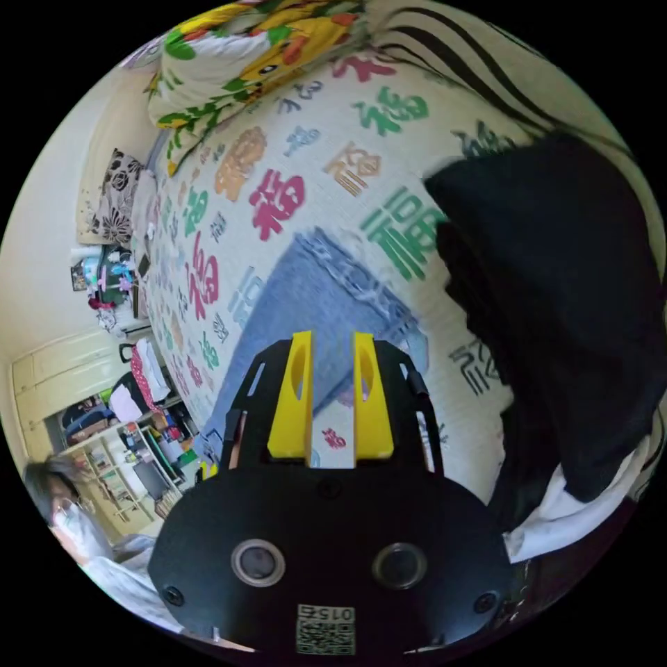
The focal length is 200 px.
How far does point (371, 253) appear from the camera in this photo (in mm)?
199

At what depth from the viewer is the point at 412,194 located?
165mm

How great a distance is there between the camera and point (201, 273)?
14.52 inches

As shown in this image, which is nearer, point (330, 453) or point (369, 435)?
point (369, 435)

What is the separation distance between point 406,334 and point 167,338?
945mm

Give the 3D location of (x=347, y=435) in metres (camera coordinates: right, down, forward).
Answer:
(0.019, 0.147, 0.276)

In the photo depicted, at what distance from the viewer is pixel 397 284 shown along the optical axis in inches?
7.69

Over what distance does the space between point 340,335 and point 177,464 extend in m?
2.593

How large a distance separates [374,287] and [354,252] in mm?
46

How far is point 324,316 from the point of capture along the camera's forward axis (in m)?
0.243

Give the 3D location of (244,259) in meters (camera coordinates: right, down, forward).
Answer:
(-0.151, -0.130, 0.291)

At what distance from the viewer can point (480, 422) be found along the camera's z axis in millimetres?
183

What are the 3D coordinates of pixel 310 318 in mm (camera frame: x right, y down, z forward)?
(-33, -25, 253)

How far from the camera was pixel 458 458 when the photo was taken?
8.00 inches

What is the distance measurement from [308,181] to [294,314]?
0.182 m

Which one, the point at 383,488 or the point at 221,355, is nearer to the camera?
the point at 383,488

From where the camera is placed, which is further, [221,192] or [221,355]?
[221,355]

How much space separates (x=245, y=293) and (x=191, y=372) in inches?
18.74

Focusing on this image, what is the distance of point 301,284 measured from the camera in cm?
24.9

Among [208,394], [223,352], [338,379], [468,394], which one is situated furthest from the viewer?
[208,394]

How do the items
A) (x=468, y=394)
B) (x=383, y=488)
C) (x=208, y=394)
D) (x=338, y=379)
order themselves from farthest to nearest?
(x=208, y=394) > (x=338, y=379) > (x=468, y=394) > (x=383, y=488)

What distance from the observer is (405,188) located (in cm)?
16.6

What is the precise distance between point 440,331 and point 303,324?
0.169 metres
